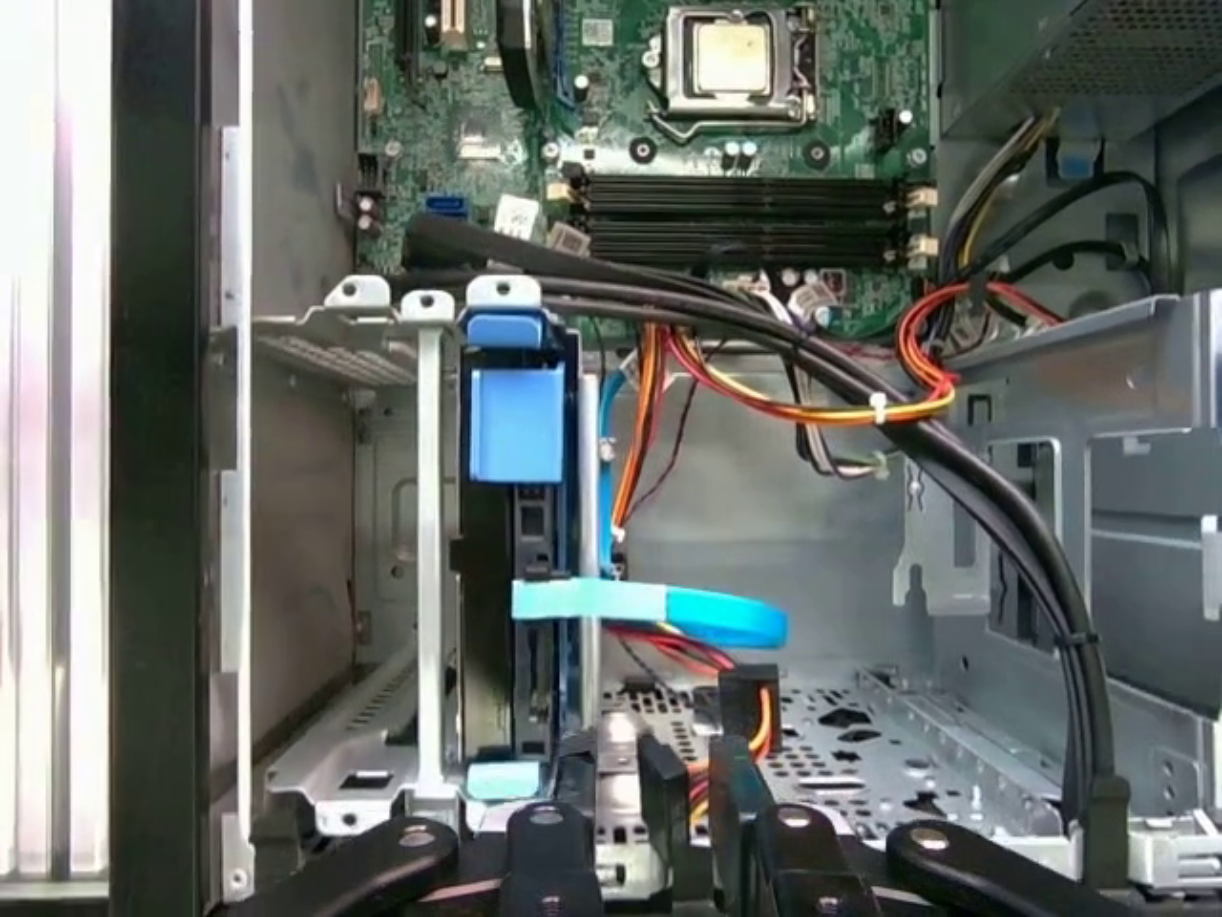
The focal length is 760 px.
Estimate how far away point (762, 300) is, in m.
0.287
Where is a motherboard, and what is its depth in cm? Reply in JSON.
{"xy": [694, 138], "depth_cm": 32.2}
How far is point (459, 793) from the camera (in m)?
0.177
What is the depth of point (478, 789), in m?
0.172
